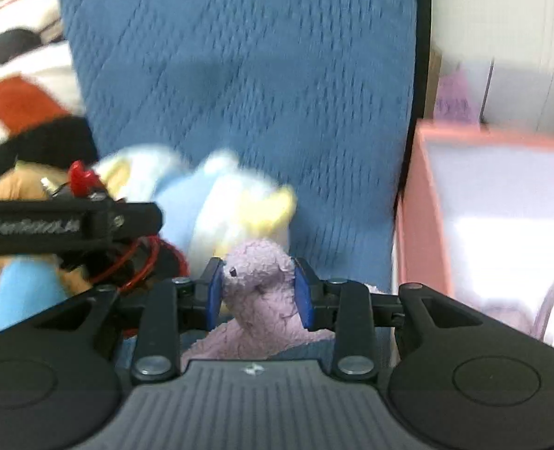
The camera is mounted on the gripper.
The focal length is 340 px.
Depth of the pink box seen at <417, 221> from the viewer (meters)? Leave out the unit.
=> 0.277
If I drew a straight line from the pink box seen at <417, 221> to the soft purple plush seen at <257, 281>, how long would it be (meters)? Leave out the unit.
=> 0.191
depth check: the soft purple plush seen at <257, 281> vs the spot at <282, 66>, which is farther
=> spot at <282, 66>
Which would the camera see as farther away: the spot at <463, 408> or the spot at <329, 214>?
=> spot at <329, 214>
